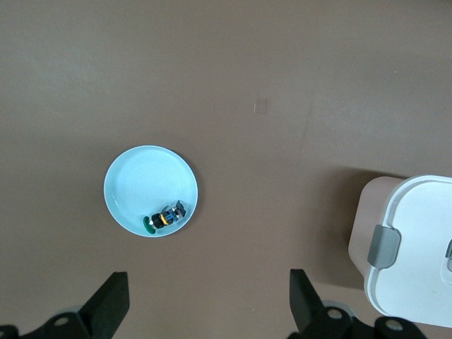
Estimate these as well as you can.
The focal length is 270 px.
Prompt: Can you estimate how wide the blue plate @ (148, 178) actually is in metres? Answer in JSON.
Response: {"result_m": 0.187}

